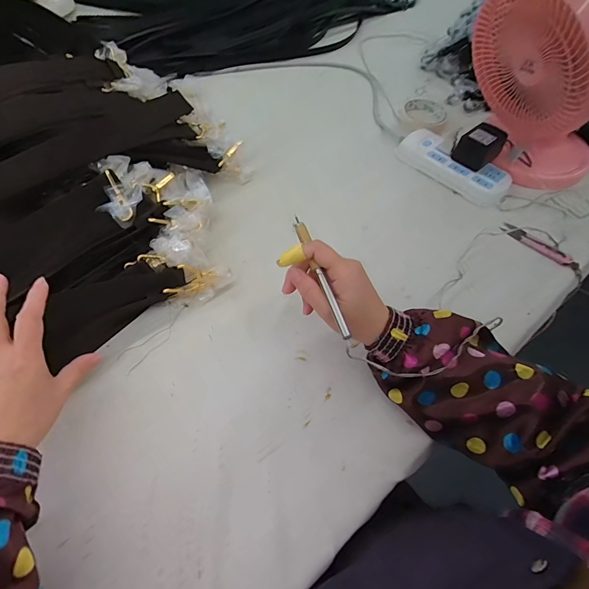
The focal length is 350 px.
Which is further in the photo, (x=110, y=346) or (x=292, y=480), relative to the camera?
(x=110, y=346)

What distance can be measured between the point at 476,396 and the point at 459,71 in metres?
0.73

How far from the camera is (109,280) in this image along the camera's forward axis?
395 mm

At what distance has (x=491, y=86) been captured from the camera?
572 mm

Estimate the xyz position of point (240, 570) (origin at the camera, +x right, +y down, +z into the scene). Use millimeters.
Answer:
(-46, 234, 299)

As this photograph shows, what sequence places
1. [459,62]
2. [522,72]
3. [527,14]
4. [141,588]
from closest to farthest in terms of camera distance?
1. [141,588]
2. [527,14]
3. [522,72]
4. [459,62]

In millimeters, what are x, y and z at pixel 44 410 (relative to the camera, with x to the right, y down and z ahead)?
(-212, 98, 298)

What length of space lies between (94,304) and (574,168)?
75.0 cm

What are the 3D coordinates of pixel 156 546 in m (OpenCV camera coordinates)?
(-0.121, 0.221, 0.308)

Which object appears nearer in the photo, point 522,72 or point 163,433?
point 163,433

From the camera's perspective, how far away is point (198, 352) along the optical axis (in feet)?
1.33

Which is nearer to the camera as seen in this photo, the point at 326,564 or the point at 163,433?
the point at 326,564

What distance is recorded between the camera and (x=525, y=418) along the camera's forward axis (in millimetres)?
317

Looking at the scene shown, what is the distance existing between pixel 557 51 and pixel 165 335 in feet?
1.95

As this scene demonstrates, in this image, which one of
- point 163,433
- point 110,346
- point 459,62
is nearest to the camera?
point 163,433

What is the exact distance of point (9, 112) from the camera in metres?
0.44

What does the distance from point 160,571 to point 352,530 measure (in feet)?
0.55

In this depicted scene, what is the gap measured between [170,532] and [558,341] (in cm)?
175.5

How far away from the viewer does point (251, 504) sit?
32.4cm

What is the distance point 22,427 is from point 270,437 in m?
0.21

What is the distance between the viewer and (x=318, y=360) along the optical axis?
1.333ft

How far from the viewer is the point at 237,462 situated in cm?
34.1

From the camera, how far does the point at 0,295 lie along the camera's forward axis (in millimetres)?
315
